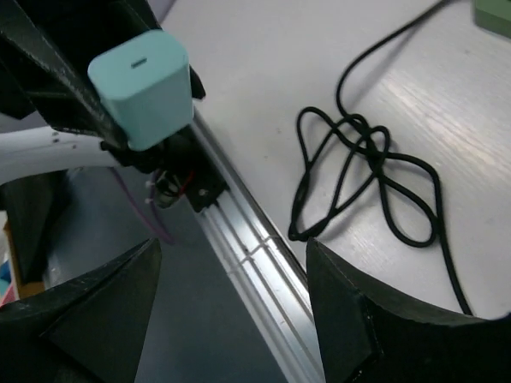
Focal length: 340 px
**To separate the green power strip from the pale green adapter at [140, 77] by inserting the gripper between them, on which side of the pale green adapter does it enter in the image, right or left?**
right

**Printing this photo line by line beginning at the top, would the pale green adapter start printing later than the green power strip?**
yes

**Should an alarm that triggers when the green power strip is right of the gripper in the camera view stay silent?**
no

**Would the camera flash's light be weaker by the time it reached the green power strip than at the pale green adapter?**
yes

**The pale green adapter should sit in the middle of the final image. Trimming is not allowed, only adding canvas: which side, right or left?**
left

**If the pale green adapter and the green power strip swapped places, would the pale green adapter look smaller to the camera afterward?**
yes

